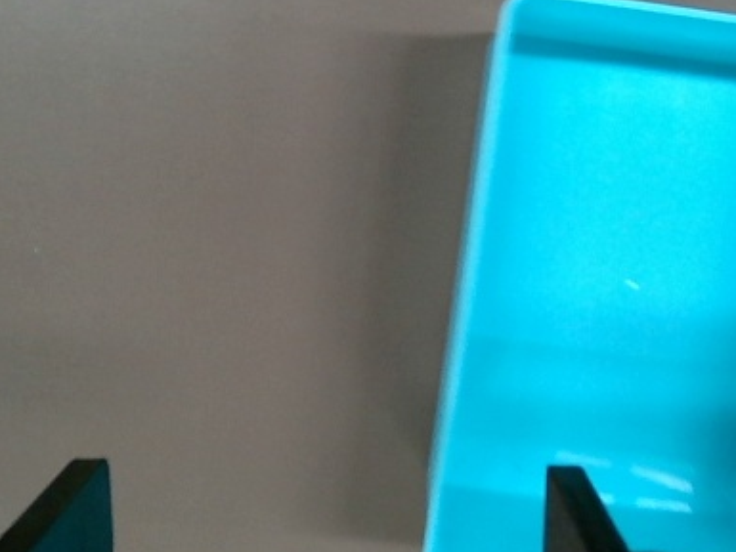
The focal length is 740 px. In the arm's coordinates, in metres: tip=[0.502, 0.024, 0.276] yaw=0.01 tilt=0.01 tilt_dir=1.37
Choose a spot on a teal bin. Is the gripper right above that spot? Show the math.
Teal bin: at (715, 197)
Spot straight below the gripper: (359, 265)
Offset right in the image: about 0.207 m
Offset up in the image: about 0.037 m
Image right, in the arm's axes = (cos(yaw), sin(yaw)) = (cos(0.01), sin(0.01)) = (1.000, 0.010)
Image up, in the arm's axes = (-sin(yaw), cos(yaw)) = (-0.010, 1.000)
Move = offset right * image right + offset up * image up = 0.207 * (1.000, 0.010) + 0.037 * (-0.010, 1.000) = (0.207, 0.039) m
Target = tip + move = (0.502, 0.024) + (0.207, 0.039) = (0.709, 0.063) m
Length of the move = sqrt(0.207^2 + 0.039^2) = 0.211 m
Lined up (within 0.02 m)? 0.211 >= 0.02, so no
